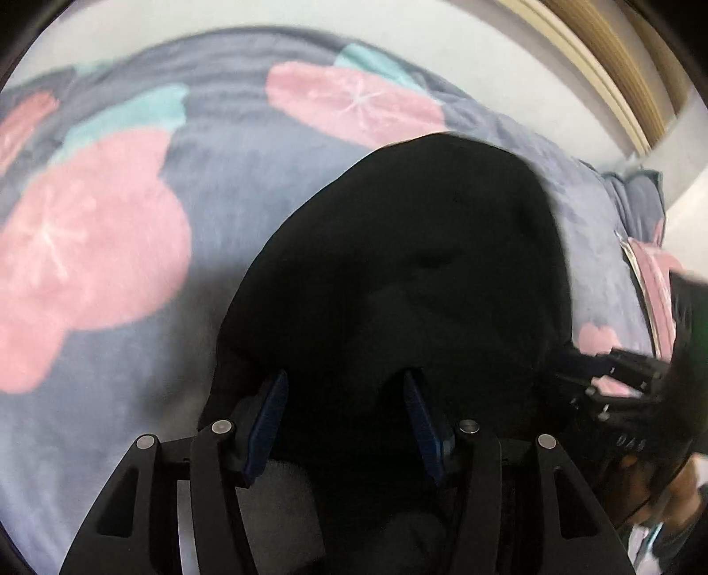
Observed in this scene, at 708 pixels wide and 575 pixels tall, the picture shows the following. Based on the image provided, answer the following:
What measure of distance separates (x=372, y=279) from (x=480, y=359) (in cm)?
6.8

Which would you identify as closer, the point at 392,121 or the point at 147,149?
the point at 147,149

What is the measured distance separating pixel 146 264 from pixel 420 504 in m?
0.181

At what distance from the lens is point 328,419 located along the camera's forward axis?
0.106 meters

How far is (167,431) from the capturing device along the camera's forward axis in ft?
0.296

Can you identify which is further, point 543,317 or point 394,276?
point 543,317

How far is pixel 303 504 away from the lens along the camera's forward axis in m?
0.094

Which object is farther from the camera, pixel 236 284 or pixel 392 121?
pixel 392 121

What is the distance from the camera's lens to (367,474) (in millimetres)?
103

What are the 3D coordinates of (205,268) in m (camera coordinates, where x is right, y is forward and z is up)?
(-0.073, 0.126, 0.017)

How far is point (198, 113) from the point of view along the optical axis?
6.41 inches

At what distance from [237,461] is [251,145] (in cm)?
19.1

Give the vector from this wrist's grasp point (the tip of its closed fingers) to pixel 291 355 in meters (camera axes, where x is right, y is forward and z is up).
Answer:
(-0.023, -0.024, 0.013)

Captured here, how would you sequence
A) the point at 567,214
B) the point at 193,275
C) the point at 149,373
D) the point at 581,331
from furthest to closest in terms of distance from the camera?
the point at 567,214 > the point at 581,331 > the point at 193,275 > the point at 149,373

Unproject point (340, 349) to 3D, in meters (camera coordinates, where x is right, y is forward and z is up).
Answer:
(-0.003, 0.108, -0.019)

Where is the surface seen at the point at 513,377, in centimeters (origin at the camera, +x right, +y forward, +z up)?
(8.9, 12.6, -4.2)

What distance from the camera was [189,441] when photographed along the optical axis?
0.222 feet

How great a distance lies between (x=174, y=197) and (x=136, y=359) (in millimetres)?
97

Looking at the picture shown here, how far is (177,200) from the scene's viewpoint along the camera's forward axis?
0.436 ft

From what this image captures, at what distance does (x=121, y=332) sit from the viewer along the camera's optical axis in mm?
98

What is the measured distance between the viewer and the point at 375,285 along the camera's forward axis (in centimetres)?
11.5

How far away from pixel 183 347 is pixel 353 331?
0.078 metres

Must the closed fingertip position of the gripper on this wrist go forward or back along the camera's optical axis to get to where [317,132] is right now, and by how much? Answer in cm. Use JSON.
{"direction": "forward", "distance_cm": 5.9}

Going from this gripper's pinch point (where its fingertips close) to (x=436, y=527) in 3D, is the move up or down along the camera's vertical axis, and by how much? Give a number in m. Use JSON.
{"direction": "down", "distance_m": 0.073}

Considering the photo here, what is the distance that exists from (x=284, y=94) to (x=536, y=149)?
0.380 meters

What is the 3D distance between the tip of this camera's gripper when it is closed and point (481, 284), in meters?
0.082

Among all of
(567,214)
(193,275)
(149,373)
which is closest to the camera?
(149,373)
